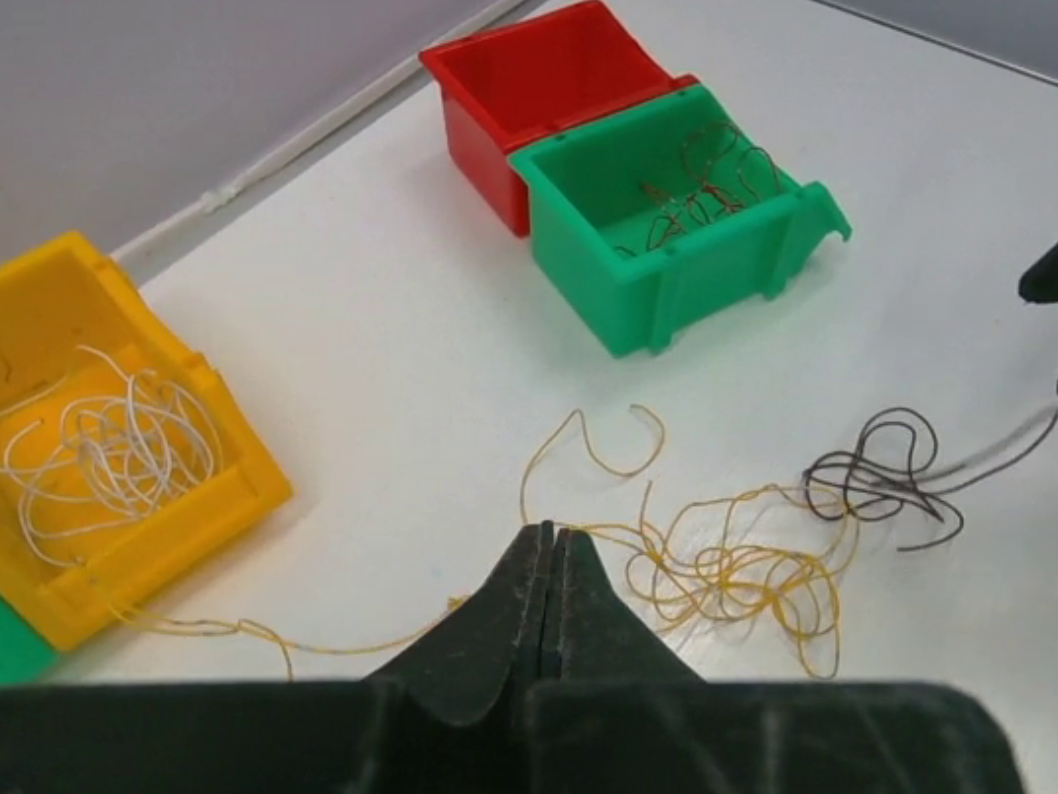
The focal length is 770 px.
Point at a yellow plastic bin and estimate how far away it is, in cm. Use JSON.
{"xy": [22, 318], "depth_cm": 39.8}
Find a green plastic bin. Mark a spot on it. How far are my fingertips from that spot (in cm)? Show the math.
Where the fingertips would meet: pixel (556, 540), depth ≈ 14.9 cm
Green plastic bin: pixel (635, 288), depth ≈ 40.8 cm
Forward = object depth − fingertip depth = 40.8 − 14.9 = 25.9 cm
Right of the fingertips ≈ 3.1 cm
Down from the fingertips ≈ -10.5 cm
Straight-line distance = √(forward² + right² + down²) = √(25.9² + 3.1² + (-10.5)²) = 28.1 cm
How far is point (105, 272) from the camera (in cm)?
38.5
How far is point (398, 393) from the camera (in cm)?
44.5
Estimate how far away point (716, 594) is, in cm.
38.3
